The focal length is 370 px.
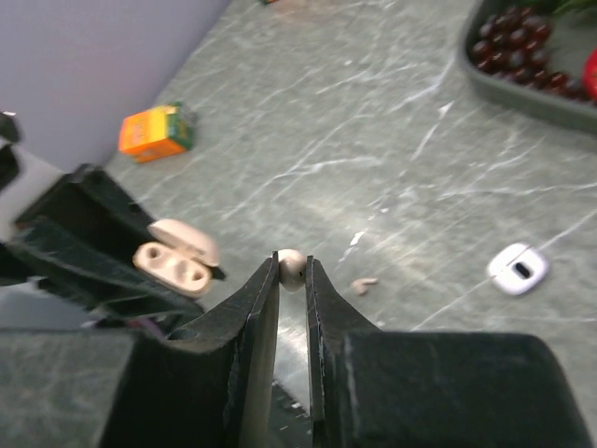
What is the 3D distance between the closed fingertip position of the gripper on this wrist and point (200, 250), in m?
0.119

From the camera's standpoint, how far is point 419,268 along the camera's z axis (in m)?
0.435

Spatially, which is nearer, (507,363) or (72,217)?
(507,363)

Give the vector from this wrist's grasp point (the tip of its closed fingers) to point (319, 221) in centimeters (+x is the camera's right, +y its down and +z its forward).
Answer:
(2.5, -1.9, 35.4)

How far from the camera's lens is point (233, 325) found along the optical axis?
0.266 ft

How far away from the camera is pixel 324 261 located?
0.482 meters

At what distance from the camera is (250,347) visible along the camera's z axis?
3.04 inches

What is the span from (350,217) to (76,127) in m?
0.533

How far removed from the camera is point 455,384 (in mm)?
31

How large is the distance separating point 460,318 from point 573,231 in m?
0.153

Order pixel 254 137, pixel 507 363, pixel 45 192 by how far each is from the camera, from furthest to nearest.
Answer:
pixel 254 137
pixel 45 192
pixel 507 363

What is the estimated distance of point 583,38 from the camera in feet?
1.443

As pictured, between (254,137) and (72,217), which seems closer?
(72,217)

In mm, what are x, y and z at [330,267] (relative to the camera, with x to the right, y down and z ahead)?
(33, 59, 476)

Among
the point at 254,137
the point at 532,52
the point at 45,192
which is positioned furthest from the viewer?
the point at 254,137

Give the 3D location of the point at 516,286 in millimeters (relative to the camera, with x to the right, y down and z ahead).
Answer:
(217, 66, 374)

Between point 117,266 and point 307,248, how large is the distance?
0.926 feet

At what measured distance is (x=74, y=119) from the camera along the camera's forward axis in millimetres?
651

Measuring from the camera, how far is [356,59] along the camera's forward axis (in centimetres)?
57.1

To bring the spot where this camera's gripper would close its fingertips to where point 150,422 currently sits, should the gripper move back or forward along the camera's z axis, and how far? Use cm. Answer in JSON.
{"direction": "back", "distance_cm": 11.1}

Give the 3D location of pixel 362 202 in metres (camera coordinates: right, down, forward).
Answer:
(0.076, -0.026, 0.489)

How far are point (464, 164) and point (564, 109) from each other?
0.115 meters

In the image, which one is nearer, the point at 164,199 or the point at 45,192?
the point at 45,192

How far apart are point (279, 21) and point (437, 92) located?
0.336 meters

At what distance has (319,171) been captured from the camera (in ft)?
1.735

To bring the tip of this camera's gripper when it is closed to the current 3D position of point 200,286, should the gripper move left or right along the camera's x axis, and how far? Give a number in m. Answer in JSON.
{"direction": "left", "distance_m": 0.066}

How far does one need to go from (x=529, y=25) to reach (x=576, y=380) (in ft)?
1.294
